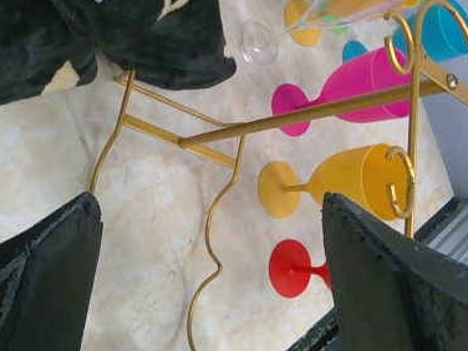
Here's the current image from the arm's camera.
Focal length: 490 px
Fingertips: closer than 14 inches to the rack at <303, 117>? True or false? true
